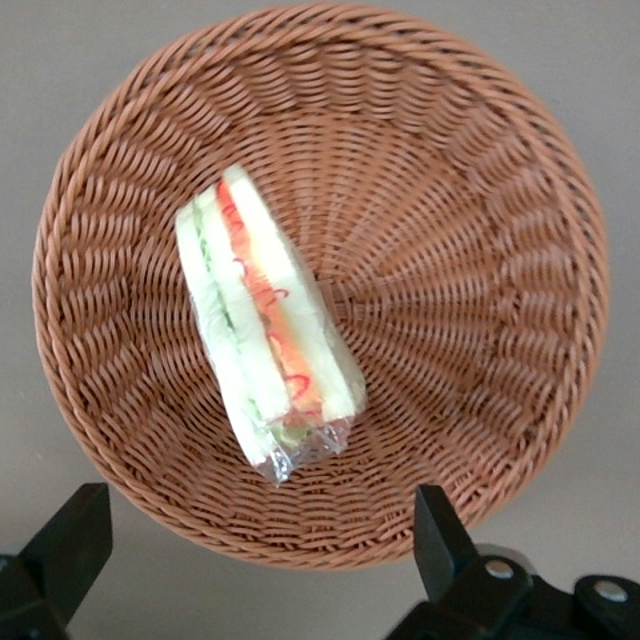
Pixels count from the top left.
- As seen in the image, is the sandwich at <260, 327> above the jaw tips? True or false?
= True.
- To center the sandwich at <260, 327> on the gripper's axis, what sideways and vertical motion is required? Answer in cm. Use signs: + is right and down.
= -1, -4
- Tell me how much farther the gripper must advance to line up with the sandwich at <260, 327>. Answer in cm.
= 6
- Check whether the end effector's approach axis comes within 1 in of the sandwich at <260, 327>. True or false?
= False.
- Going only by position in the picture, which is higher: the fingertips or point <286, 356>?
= Point <286, 356>.
